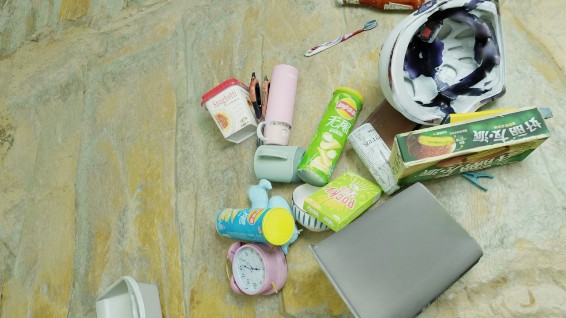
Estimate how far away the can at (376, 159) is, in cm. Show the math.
Edges: (355, 128), (399, 189)
Actual size parallel to the image plane ≈ 15.0 cm
Apparent size = √((399 − 355)² + (189 − 128)²) = 75 px
Focal length ≈ 410 px
Distance = focal length × actual size / apparent size = 410 × 15.0 / 75 = 82.0 cm
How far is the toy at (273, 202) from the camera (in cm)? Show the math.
Edges: (254, 185), (294, 241)
Actual size parallel to the image plane ≈ 15.1 cm
Apparent size = √((294 − 254)² + (241 − 185)²) = 69 px
Distance = focal length × actual size / apparent size = 410 × 15.1 / 69 = 89.7 cm
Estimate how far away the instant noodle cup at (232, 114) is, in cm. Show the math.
Edges: (218, 84), (252, 135)
Actual size parallel to the image plane ≈ 15.0 cm
Apparent size = √((252 − 218)² + (135 − 84)²) = 61 px
Distance = focal length × actual size / apparent size = 410 × 15.0 / 61 = 100.8 cm
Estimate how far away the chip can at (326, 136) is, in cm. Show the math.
Edges: (354, 89), (308, 184)
Actual size parallel to the image plane ≈ 22.2 cm
Apparent size = √((354 − 308)² + (184 − 89)²) = 106 px
Distance = focal length × actual size / apparent size = 410 × 22.2 / 106 = 85.9 cm
